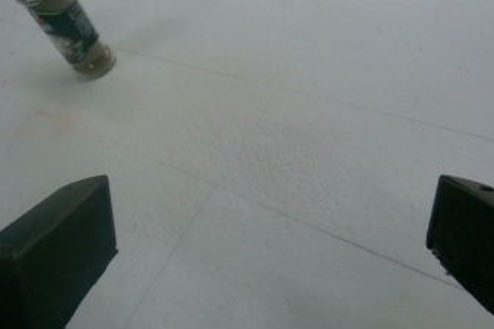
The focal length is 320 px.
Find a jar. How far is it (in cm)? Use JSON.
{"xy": [53, 6], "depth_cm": 24.0}
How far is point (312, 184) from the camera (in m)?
0.191
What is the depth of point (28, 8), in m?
0.241
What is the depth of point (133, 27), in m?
0.326
